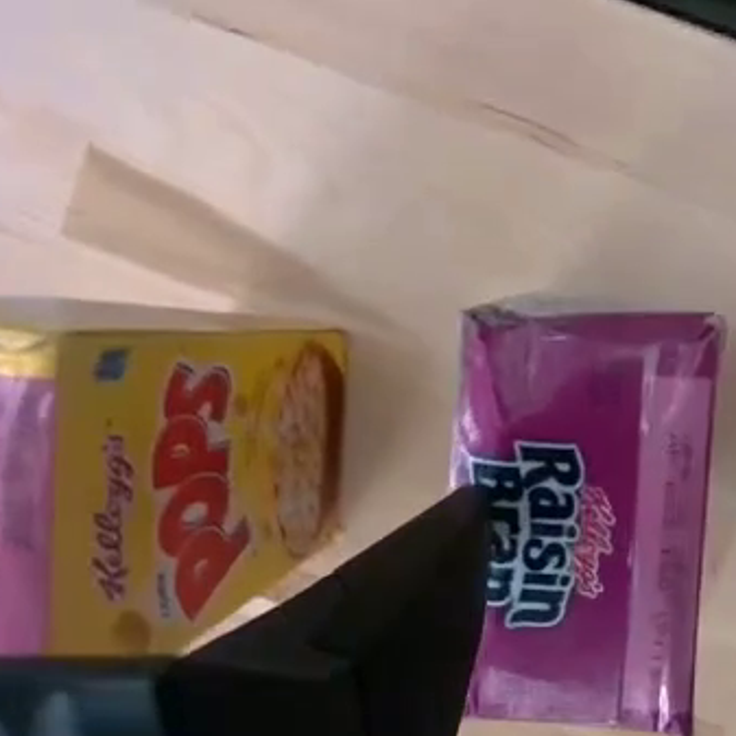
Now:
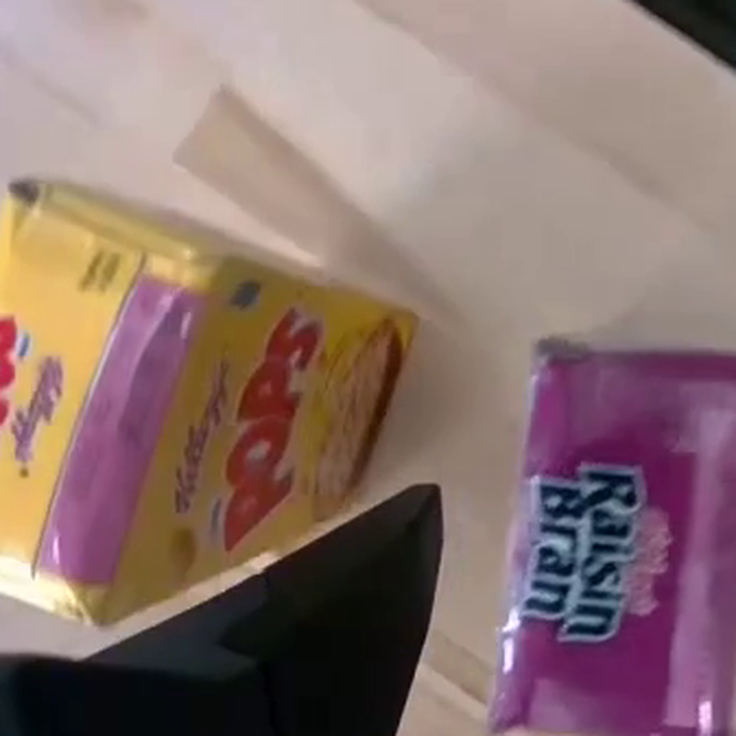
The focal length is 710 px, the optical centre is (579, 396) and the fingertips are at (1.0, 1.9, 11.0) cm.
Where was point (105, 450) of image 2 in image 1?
out of view
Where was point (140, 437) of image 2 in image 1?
[31, 541]
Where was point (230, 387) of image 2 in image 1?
[133, 460]
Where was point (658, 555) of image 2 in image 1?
[604, 534]
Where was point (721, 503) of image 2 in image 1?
[669, 476]
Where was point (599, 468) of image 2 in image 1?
[535, 445]
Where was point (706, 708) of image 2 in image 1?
[664, 692]
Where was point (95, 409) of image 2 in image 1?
out of view
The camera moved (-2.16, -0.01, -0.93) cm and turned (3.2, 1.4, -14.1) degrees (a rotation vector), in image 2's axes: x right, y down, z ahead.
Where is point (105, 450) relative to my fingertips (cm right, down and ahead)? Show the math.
Match in image 1: out of view, so can't triangulate
Depth ≈ 12.3 cm
Right of the camera = (x − centre x) × depth / focal length = (105 − 579) × 12.3 / 710 = -8.2 cm
Down from the camera = (y − centre y) × depth / focal length = (450 − 396) × 12.3 / 710 = 0.9 cm
From the fingertips = (right, down, depth) − fingertips = (-8.2, 0.9, 12.3) − (1.0, 1.9, 11.0) = (-9.2, -1.0, 1.3) cm
Between the fingers? no
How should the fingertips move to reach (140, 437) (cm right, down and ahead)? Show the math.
Match in image 1: (31, 541)
Lens distortion: small
With the camera's turn undone = (31, 541) rotated by (-3.2, -1.4, 14.1) degrees = (-26, 441)
Parallax in x = -26 − 140 = -166 px
Pixels from centre = -26 − 579 = -605 px
Depth = (focal length × move right − pixels from centre × move ahead) / parallax = (710 × (-2.16) − (-605) × (-0.93)) / (-166) = (-1533.6 − 562.65) / (-166) = -2096.25 / (-166) = 12.6 cm
Right of the camera = (x − centre x) × depth / focal length = (140 − 579) × 12.6 / 710 = -7.8 cm
Down from the camera = (y − centre y) × depth / focal length = (437 − 396) × 12.6 / 710 = 0.7 cm
From the fingertips = (right, down, depth) − fingertips = (-7.8, 0.7, 12.6) − (1.0, 1.9, 11.0) = (-8.8, -1.2, 1.6) cm
Between the fingers? no
